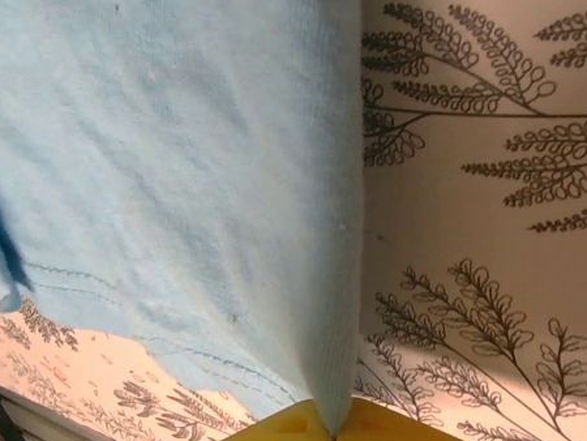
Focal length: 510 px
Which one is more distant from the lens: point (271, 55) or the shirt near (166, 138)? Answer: shirt near (166, 138)
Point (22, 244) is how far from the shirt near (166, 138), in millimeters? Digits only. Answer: 92
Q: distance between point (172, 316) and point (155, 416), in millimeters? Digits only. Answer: 74
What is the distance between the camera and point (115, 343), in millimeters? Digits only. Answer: 181
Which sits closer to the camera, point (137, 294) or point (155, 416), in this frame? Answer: point (137, 294)
